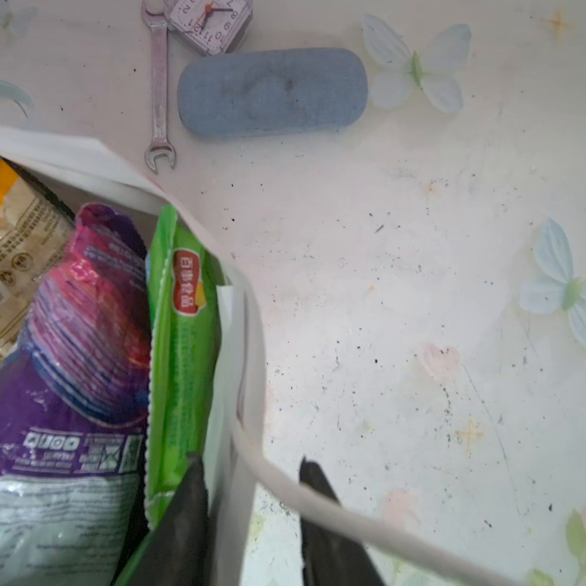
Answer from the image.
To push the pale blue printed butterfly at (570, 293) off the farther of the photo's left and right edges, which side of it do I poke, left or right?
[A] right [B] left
[A]
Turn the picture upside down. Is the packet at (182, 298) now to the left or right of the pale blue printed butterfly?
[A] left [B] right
[B]
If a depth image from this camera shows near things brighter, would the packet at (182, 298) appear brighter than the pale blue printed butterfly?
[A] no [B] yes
[B]
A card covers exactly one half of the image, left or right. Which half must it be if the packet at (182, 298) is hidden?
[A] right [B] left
[B]
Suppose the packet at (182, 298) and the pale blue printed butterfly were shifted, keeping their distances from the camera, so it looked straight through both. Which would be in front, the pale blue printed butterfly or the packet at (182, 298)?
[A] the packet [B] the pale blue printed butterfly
[A]
